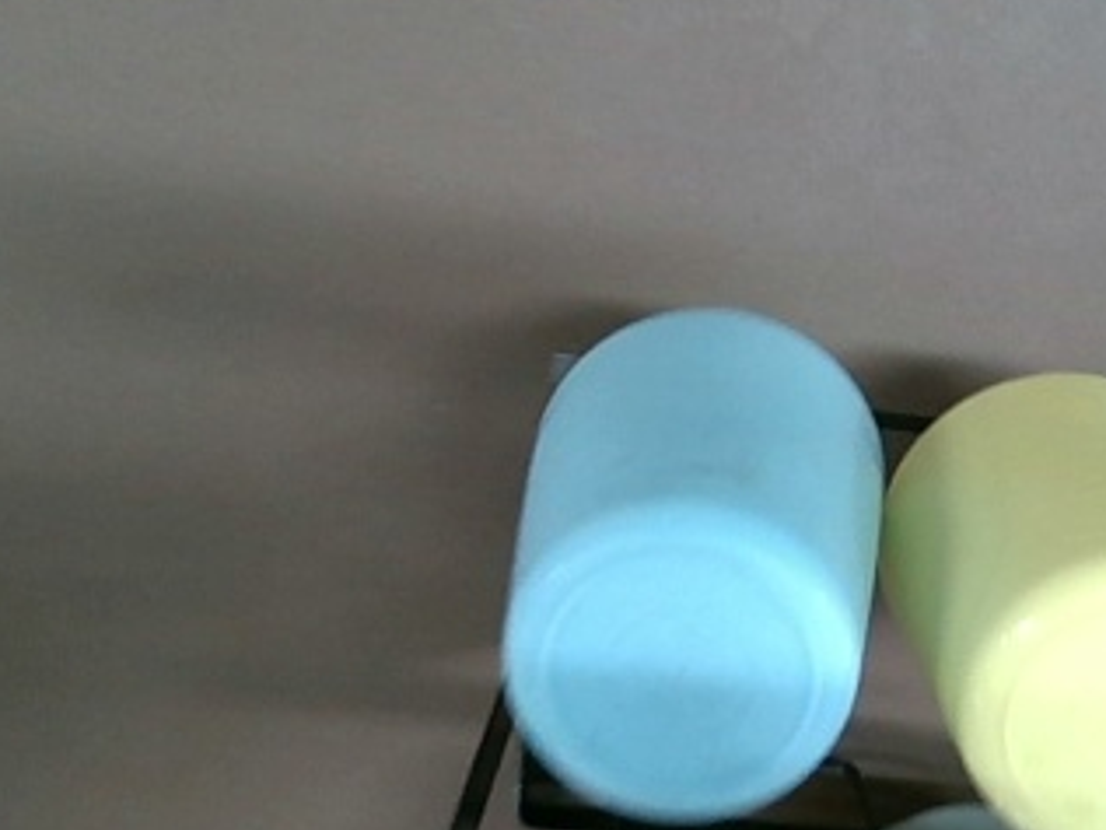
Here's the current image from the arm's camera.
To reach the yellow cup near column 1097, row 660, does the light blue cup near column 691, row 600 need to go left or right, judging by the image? right
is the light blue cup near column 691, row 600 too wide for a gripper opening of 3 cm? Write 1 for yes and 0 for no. 1
